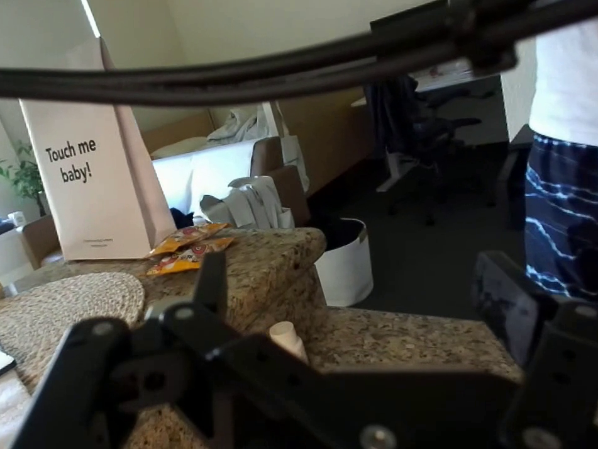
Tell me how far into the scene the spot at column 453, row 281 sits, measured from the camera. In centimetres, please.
224.4 centimetres, roughly.

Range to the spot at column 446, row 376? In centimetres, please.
I'd say 9.7 centimetres.

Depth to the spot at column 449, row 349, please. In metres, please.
0.483 metres, roughly.

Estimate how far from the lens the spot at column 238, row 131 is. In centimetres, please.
369.4 centimetres from the camera.

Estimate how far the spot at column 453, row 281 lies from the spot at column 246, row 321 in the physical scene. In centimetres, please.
Roughly 195.8 centimetres in a straight line.

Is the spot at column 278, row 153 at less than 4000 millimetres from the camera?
yep

